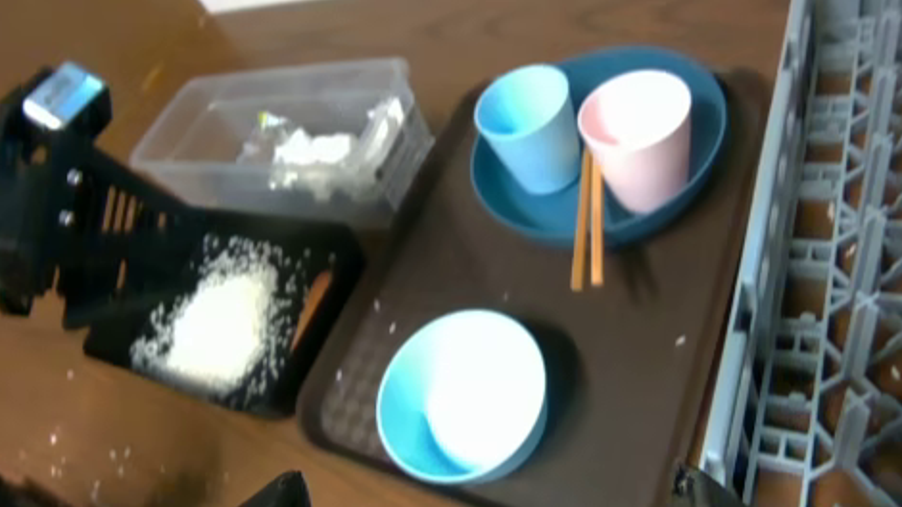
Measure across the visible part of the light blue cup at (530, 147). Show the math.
Physical size ≈ 10.2 cm
Edges: (515, 70), (540, 194)
Size in pixels = √((540 - 515)² + (194 - 70)²) = 126 px
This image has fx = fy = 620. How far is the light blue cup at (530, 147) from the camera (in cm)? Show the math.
Distance from the camera = focal length × physical size / size in pixels = 620 × 10.2 / 126 = 50.2 cm
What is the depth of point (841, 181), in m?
0.420
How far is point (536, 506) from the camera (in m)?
0.398
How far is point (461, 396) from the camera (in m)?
0.458
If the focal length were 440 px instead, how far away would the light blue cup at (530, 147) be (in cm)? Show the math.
Distance from the camera = focal length × physical size / size in pixels = 440 × 10.2 / 126 = 35.6 cm
